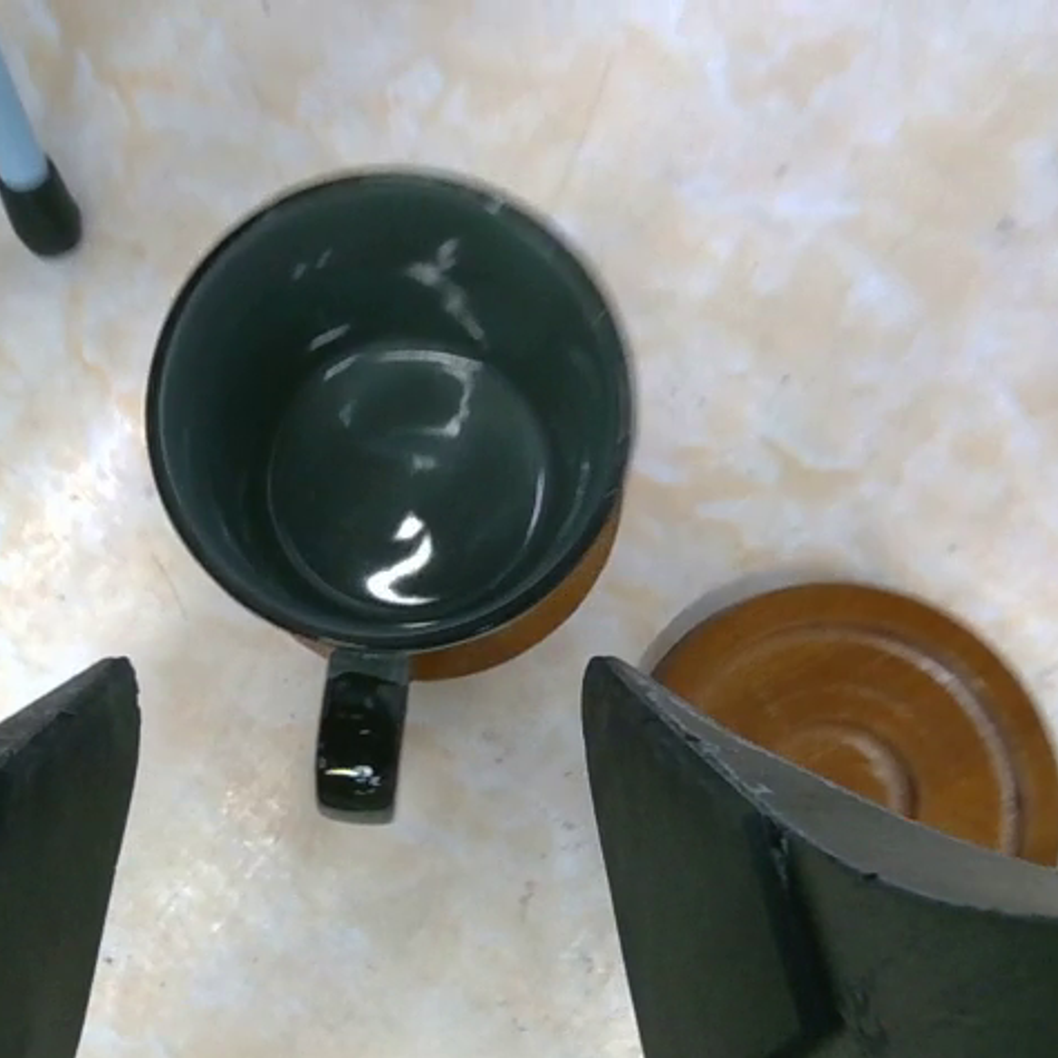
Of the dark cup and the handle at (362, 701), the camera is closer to the handle.
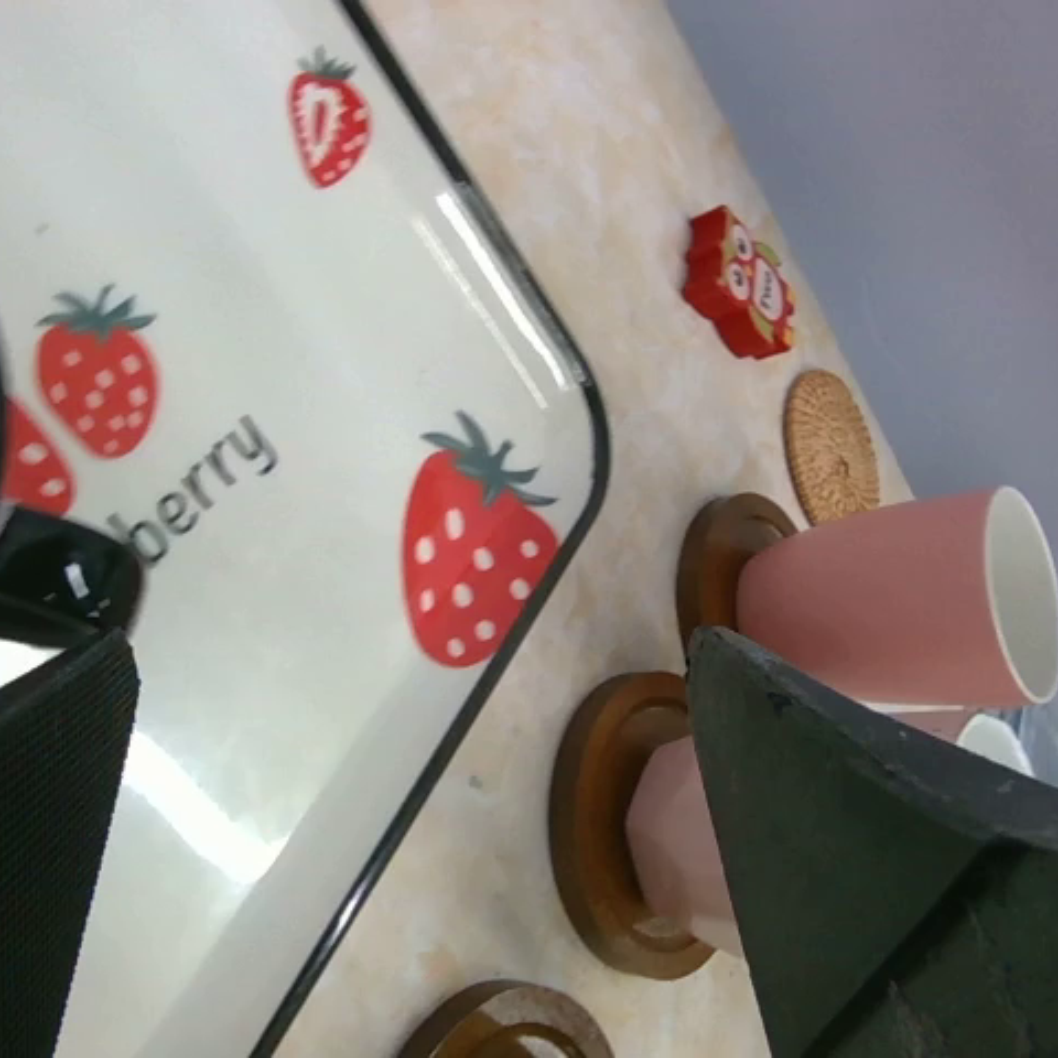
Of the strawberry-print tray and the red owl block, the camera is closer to the strawberry-print tray.
